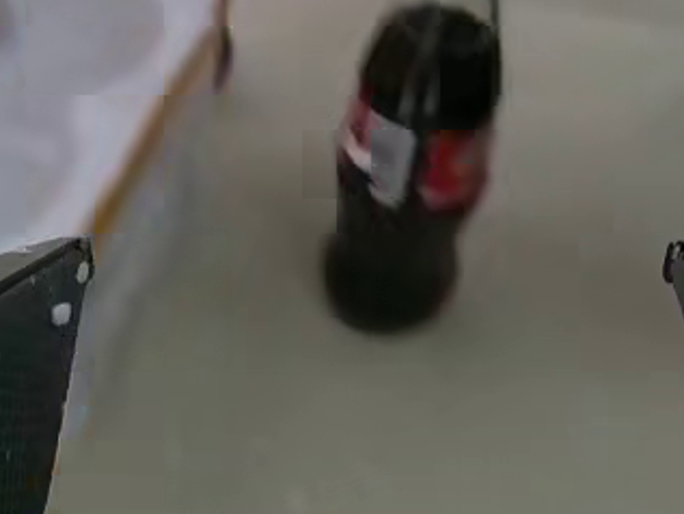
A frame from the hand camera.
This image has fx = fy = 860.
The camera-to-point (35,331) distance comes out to 8 centimetres.
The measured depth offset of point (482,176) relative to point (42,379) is 22 centimetres.
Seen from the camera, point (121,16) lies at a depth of 31 centimetres.
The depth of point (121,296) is 31 centimetres.
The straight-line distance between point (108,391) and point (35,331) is 24 centimetres.
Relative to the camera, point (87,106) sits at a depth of 27 centimetres.
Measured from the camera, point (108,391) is 31 centimetres away.
